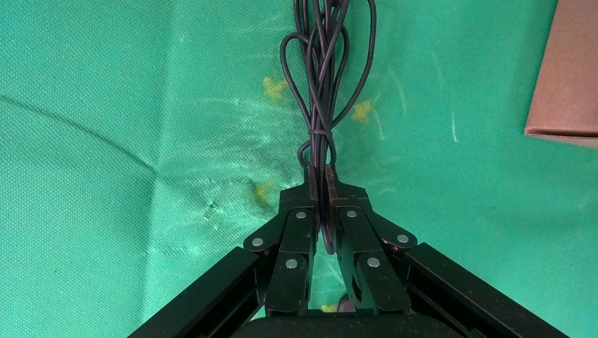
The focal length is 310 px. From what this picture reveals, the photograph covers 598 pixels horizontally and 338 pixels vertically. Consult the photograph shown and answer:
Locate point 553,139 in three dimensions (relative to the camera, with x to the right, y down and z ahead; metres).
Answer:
(0.171, -0.023, 0.206)

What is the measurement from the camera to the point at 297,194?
134 millimetres

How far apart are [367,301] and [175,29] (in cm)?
14.2

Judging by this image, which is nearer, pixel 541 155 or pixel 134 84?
pixel 134 84

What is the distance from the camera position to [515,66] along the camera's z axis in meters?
0.21

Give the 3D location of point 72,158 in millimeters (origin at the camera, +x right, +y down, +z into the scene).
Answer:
(-107, -6, 142)

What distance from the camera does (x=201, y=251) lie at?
6.63 inches

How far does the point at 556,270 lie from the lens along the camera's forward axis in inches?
10.21

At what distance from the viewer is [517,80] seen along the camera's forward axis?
0.21m

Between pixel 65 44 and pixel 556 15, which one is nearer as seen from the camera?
pixel 65 44

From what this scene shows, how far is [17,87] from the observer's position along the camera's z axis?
5.17 inches

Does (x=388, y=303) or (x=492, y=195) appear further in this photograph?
(x=492, y=195)

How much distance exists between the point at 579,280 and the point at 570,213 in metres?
0.07

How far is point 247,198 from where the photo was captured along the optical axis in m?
0.17

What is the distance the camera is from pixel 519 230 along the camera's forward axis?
0.780 feet

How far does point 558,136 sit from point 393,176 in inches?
4.40

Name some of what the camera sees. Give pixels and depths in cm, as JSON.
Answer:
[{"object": "box", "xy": [563, 70], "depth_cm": 19.7}]

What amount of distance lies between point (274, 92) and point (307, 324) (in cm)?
12.4
